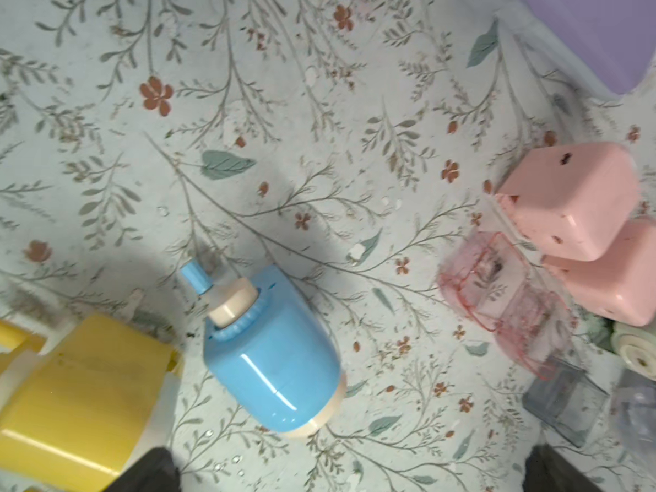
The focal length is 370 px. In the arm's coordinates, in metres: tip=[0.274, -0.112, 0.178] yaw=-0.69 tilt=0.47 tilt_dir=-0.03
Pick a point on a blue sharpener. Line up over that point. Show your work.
Blue sharpener: pixel (274, 352)
Going straight down, the gripper lands at: (290, 333)
Error right in the image ≈ -0.008 m
Error up in the image ≈ -0.007 m
Image right, in the arm's axes = (cos(yaw), sin(yaw)) = (cos(-0.69), sin(-0.69)) = (0.771, -0.637)
Image up, in the arm's axes = (-sin(yaw), cos(yaw)) = (0.637, 0.771)
Move = error right × image right + error up × image up = -0.008 × (0.771, -0.637) + (-0.007) × (0.637, 0.771) = (-0.011, 0.000) m
Goal = tip + move = (0.274, -0.112) + (-0.011, 0.000) = (0.263, -0.112) m
Length of the move = √((-0.011)² + 0.000²) = 0.011 m
Lined up already (within 0.02 m)? 0.011 < 0.02, so yes
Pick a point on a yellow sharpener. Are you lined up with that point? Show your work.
Yellow sharpener: pixel (69, 393)
Going straight down, the gripper lands at: (290, 333)
Error right in the image ≈ -0.091 m
Error up in the image ≈ -0.013 m
Image right, in the arm's axes = (cos(yaw), sin(yaw)) = (cos(-0.69), sin(-0.69)) = (0.771, -0.637)
Image up, in the arm's axes = (-sin(yaw), cos(yaw)) = (0.637, 0.771)
Move = error right × image right + error up × image up = -0.091 × (0.771, -0.637) + (-0.013) × (0.637, 0.771) = (-0.078, 0.048) m
Goal = tip + move = (0.274, -0.112) + (-0.078, 0.048) = (0.196, -0.064) m
Length of the move = √((-0.078)² + 0.048²) = 0.092 m
Lined up (within 0.02 m)? 0.092 ≥ 0.02, so no
